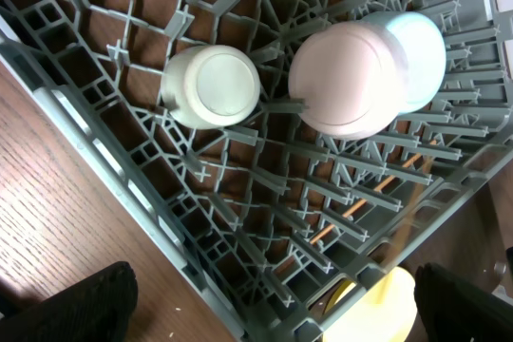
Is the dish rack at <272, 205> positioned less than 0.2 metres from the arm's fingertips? nope
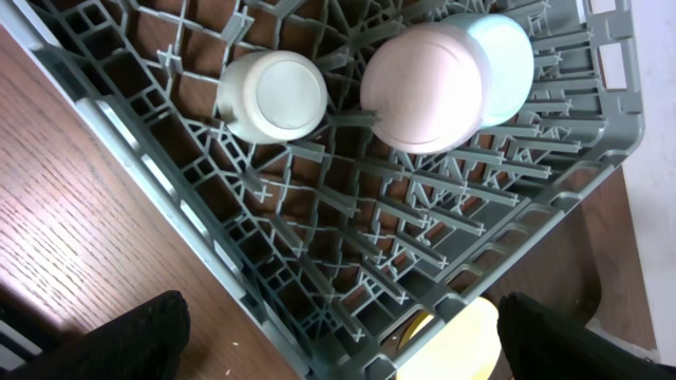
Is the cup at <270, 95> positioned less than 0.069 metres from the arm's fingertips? nope
